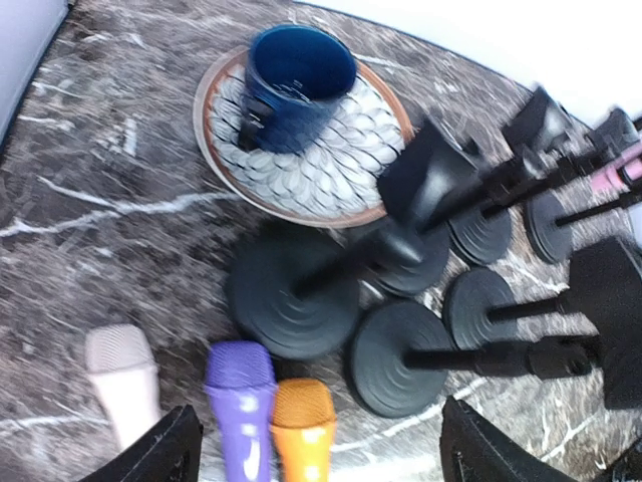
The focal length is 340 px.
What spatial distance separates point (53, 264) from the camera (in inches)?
8.81

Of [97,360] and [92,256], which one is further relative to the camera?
[92,256]

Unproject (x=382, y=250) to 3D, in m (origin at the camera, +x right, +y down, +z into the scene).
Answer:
(0.028, 0.003, 0.137)

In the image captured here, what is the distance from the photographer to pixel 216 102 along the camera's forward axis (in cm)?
27.9

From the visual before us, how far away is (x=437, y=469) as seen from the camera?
0.273m

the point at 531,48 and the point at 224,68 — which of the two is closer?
the point at 224,68

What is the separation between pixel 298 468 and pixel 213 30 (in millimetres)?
435

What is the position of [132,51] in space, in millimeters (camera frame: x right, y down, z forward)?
(-192, -204, 295)

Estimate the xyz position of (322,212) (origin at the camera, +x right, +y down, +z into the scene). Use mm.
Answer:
(8, -25, 290)

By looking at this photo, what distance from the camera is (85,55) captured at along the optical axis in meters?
0.277

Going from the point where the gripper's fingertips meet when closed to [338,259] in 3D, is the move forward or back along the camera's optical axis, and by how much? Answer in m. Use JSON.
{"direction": "forward", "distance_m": 0.087}

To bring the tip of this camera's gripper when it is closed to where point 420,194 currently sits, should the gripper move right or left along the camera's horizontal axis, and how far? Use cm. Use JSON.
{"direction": "right", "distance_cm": 4.1}

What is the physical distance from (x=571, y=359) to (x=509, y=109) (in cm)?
48.0

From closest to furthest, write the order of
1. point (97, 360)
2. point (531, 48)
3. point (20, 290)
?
point (97, 360)
point (20, 290)
point (531, 48)

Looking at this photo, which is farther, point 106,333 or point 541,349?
point 106,333

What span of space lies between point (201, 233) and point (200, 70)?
17.6 cm

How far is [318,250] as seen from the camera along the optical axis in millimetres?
280

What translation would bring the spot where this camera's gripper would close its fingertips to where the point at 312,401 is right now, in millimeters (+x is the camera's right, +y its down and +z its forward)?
(-2, 57, 132)

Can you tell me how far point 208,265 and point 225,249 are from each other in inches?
0.76

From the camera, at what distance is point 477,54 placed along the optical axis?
1.619 ft

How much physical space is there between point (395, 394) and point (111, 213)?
280mm

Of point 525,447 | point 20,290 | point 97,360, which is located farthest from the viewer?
point 525,447

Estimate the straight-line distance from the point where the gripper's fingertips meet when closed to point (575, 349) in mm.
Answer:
129

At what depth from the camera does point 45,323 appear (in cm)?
21.0

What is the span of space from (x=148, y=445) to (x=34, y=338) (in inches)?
8.97

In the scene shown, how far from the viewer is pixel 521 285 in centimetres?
36.9

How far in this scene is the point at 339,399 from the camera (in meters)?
0.267
